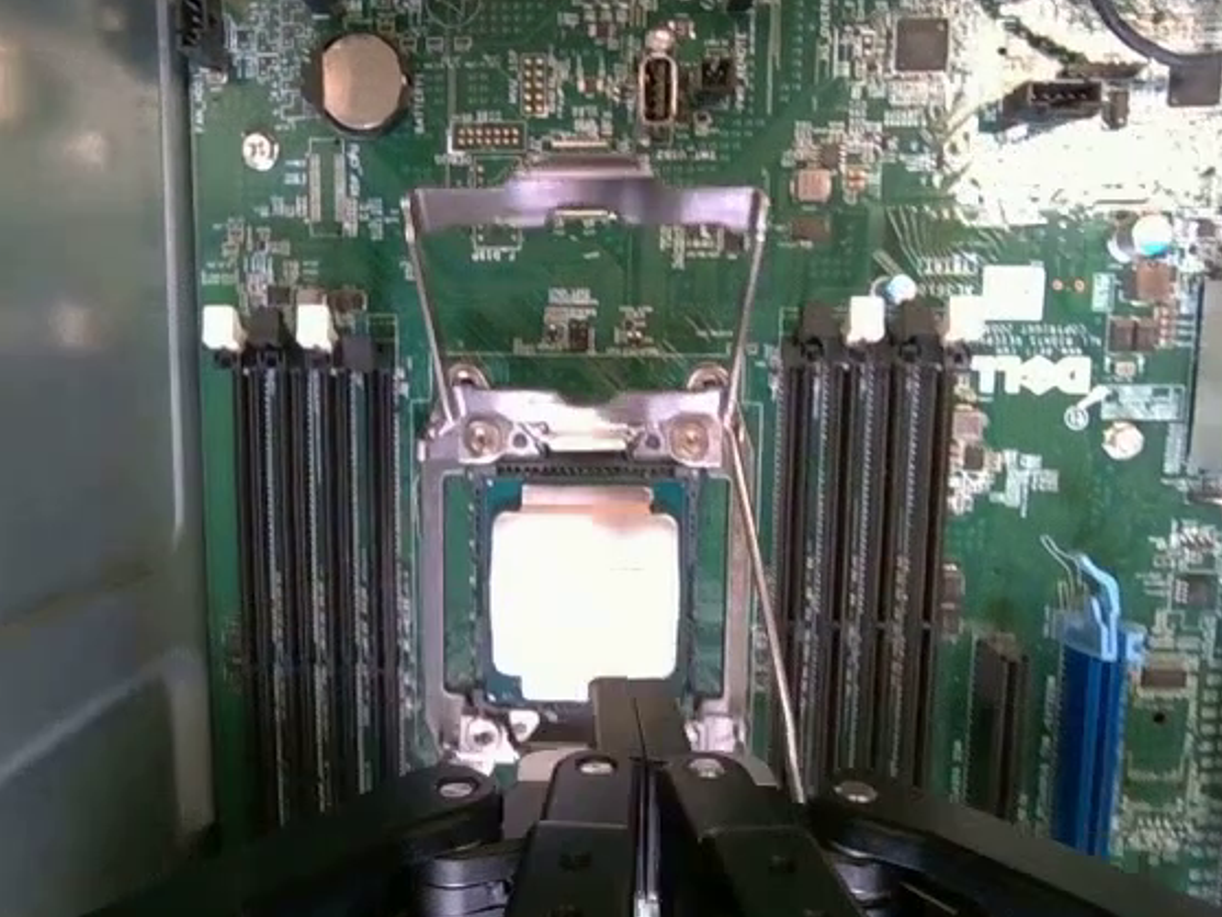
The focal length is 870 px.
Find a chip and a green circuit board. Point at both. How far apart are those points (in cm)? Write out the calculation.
Chip: at (920, 36), depth ≈ 18.4 cm
Green circuit board: at (876, 58), depth ≈ 18.5 cm
Gap in the image plane ≈ 1.0 cm
Depth gap = 18.5 - 18.4 = 0.1 cm
Total distance = √(gap in the image plane² + depth gap²) = √(1.0² + 0.1²) = 1.0 cm
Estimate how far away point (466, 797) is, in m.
0.102
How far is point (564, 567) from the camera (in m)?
0.193
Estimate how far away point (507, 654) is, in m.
0.196
